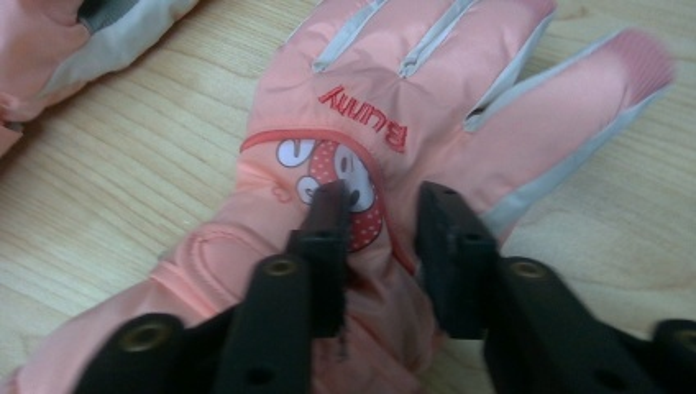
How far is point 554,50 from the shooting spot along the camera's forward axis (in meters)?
0.156

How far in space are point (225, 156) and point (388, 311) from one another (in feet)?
0.305

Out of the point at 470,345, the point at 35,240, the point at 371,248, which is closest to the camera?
the point at 371,248

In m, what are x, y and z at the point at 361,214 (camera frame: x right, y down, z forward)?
(0.004, 0.005, 0.097)

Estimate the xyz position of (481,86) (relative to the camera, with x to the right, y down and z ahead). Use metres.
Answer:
(0.043, -0.035, 0.113)

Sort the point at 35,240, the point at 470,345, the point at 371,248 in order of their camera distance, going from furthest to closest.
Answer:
1. the point at 35,240
2. the point at 470,345
3. the point at 371,248

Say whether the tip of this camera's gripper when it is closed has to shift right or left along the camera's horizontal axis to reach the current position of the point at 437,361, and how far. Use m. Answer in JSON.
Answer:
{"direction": "right", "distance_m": 0.020}

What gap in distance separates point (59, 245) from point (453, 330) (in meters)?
0.147

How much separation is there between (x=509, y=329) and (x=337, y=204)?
46 mm

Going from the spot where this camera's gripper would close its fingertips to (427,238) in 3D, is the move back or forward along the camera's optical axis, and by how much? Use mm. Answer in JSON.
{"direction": "back", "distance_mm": 21}

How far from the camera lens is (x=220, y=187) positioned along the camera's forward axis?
141 millimetres

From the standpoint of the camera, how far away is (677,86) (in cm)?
14.8

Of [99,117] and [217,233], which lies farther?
[99,117]

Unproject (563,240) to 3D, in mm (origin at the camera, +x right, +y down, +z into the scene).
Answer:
(79, 16, 130)

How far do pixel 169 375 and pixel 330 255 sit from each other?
0.116ft

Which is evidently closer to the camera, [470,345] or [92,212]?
[470,345]

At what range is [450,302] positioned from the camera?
0.077m

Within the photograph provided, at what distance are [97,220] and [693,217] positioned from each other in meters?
0.226

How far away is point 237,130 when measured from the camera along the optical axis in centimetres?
14.9

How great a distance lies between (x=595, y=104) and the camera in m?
0.102

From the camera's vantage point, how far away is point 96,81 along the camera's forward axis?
0.520 ft

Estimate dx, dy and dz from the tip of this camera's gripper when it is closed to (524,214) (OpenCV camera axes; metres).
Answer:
(0.057, 0.000, 0.021)

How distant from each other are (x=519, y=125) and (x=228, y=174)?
0.106 meters

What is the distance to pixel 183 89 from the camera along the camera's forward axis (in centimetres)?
15.6

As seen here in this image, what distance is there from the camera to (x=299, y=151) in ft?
0.337

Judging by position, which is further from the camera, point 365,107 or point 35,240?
point 35,240

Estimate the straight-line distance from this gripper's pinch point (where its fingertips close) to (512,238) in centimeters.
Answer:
5.4
